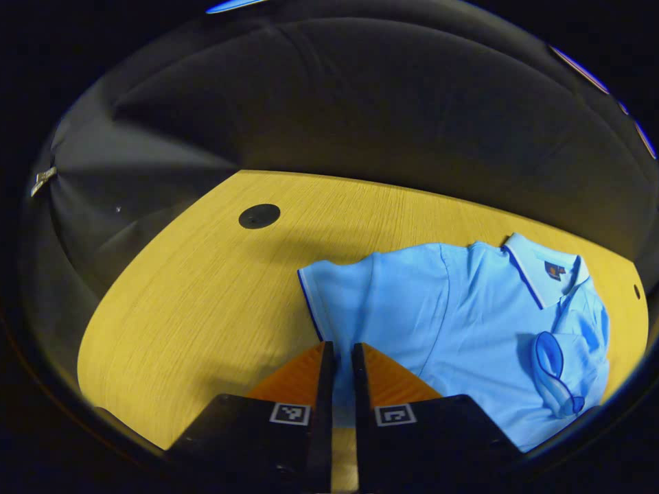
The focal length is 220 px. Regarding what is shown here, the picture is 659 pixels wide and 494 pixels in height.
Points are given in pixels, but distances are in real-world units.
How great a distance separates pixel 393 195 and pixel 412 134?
10.5 cm

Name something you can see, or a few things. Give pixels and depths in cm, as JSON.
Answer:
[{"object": "blue shirt", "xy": [470, 329], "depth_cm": 14.8}, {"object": "wooden table", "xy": [195, 301], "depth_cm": 18.5}, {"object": "sleeve", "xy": [354, 301], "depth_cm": 17.9}]

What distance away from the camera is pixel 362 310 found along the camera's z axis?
0.562ft

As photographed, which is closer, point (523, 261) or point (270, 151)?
point (523, 261)

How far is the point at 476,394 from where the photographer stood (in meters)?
0.103

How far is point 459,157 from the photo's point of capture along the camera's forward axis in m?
0.224

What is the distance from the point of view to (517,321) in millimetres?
141

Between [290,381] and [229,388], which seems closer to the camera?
[290,381]

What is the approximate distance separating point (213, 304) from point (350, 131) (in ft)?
0.899

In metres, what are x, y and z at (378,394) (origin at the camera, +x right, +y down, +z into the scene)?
(0.020, 0.075, 0.075)

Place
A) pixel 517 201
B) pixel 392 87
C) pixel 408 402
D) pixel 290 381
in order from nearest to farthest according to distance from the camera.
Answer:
pixel 408 402 < pixel 290 381 < pixel 392 87 < pixel 517 201

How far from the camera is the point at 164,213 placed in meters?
0.355

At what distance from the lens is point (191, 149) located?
29.7cm

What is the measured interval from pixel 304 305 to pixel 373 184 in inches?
9.00

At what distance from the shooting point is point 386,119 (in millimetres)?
214

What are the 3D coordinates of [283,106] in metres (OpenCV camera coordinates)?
(-0.063, -0.206, 0.224)

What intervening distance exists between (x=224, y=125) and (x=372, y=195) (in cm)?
26.4

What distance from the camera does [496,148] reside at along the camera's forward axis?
18.6cm
